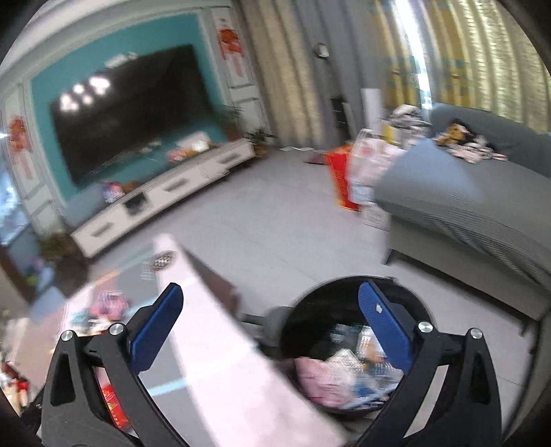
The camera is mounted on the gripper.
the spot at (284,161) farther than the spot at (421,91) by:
1.20 metres
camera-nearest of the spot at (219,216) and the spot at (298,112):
The spot at (219,216)
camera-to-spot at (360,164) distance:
0.88 metres
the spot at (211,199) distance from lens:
1.87 metres
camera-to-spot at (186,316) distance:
0.33 metres
